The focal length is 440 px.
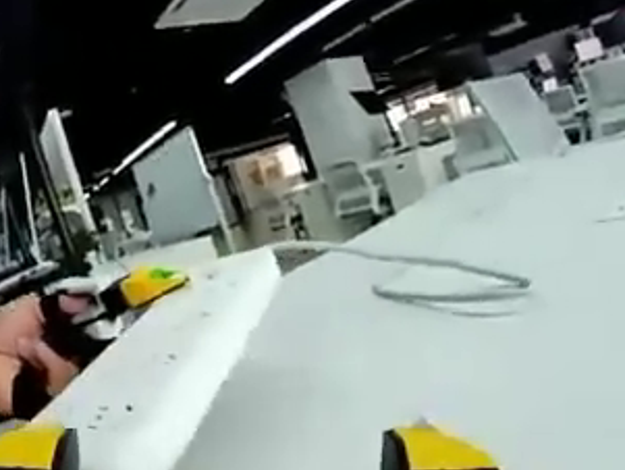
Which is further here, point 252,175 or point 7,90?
point 252,175

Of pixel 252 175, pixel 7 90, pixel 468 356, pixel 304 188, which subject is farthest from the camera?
pixel 252 175

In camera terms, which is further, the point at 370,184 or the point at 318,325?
the point at 370,184

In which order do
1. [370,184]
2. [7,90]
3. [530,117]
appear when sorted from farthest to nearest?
[370,184]
[530,117]
[7,90]

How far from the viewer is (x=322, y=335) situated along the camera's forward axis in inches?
15.05

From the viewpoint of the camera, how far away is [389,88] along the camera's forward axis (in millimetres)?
6119

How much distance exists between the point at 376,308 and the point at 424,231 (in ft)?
0.951

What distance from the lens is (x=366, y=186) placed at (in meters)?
3.997

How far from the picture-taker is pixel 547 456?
0.150m

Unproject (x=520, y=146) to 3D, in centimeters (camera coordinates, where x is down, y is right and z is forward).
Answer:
(-26.5, 65.1, 122.8)

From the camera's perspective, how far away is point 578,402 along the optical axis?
17.4cm

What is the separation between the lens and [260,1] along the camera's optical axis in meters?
3.439

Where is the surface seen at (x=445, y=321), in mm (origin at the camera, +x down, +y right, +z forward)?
(66, 105, 327)

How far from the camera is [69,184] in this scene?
2.988 m

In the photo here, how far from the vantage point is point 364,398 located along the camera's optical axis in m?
0.255

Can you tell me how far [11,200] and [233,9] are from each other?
9.534 ft

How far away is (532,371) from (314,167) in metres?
5.788

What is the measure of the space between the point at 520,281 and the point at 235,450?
0.253 m

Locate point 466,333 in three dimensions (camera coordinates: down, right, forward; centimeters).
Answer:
(6.9, 11.2, 29.6)

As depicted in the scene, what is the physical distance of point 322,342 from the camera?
366 mm

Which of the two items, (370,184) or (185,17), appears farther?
(370,184)

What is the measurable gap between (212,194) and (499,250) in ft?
6.790

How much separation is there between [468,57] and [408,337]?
420.1cm
